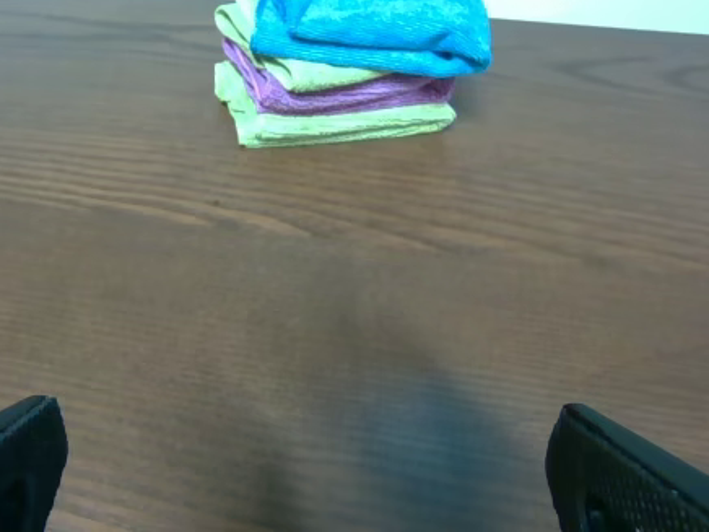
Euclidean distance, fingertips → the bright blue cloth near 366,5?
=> About 29.4 centimetres from the bright blue cloth near 366,5.
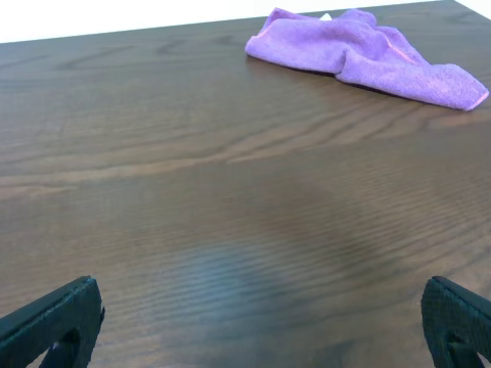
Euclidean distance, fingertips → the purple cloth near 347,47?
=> About 39.6 centimetres from the purple cloth near 347,47.
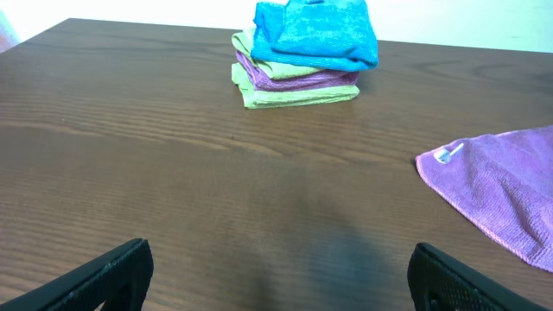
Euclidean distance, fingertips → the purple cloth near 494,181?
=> About 28.3 centimetres from the purple cloth near 494,181.
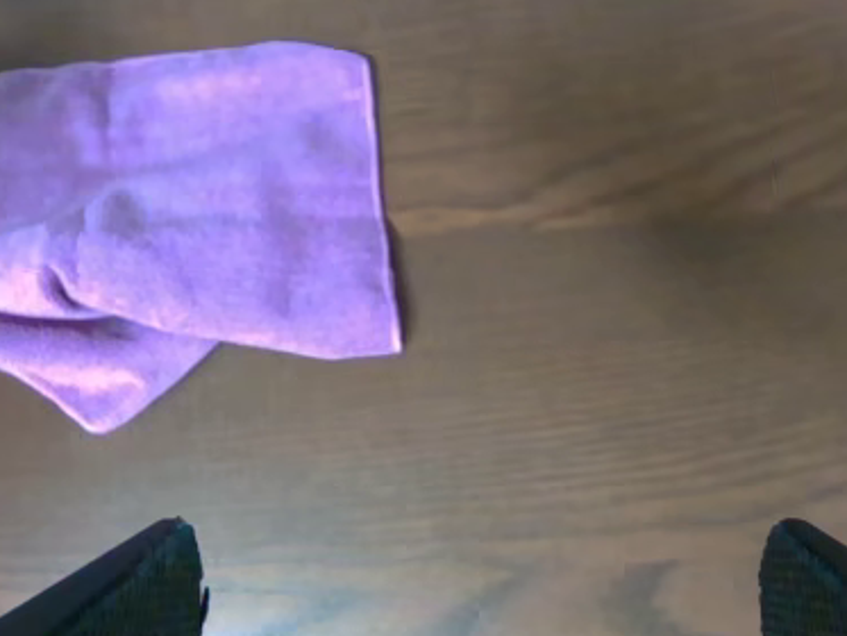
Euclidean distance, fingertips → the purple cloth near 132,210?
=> About 32.9 centimetres from the purple cloth near 132,210.
